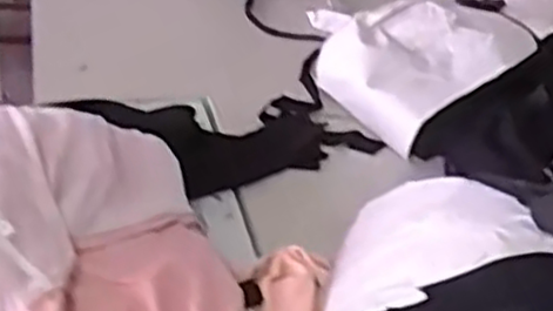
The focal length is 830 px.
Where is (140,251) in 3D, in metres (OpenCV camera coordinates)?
(-0.109, 0.077, 0.657)

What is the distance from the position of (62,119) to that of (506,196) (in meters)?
0.39

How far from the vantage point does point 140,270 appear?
2.056 ft

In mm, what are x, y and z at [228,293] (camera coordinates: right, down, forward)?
(-38, 109, 649)

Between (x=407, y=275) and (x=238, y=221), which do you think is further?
(x=238, y=221)

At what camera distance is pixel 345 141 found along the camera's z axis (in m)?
0.97

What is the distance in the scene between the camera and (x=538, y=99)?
37.37 inches

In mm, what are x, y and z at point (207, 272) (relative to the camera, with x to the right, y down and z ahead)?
(-55, 93, 654)

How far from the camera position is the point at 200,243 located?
27.99 inches

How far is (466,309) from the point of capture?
2.043 feet

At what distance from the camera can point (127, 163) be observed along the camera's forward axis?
75.5 cm

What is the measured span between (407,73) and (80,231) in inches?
18.71

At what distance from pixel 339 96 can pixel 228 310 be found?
1.411 feet

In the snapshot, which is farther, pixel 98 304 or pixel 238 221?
pixel 238 221

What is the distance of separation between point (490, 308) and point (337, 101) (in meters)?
0.43

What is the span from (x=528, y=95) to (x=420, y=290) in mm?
424

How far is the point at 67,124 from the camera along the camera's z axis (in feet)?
2.38

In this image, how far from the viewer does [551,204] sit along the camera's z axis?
673mm

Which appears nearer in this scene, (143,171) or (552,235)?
(552,235)

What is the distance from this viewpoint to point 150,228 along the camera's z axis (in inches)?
27.15

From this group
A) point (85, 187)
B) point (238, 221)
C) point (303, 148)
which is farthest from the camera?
point (303, 148)

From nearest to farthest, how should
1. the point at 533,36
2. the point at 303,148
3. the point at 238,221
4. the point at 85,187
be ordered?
the point at 85,187 < the point at 238,221 < the point at 303,148 < the point at 533,36
